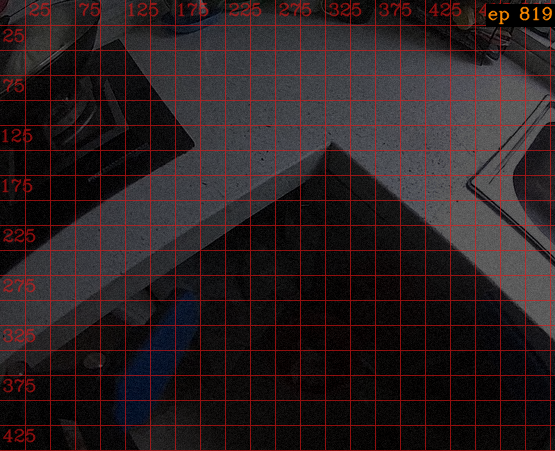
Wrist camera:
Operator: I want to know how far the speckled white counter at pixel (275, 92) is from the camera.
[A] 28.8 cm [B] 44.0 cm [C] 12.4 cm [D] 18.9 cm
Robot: [B]
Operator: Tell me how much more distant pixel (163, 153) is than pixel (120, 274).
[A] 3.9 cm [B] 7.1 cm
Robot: [B]
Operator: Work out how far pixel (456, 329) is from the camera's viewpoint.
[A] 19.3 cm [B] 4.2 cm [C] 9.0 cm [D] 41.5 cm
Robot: [D]
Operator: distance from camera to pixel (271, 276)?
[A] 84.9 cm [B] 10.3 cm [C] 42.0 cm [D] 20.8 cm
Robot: [A]
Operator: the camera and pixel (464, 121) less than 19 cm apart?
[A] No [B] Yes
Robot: [A]
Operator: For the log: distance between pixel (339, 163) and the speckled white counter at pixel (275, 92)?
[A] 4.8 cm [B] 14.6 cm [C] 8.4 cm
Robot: [B]
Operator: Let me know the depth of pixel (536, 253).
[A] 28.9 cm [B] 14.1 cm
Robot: [A]
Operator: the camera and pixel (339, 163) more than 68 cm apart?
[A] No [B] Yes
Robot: [A]
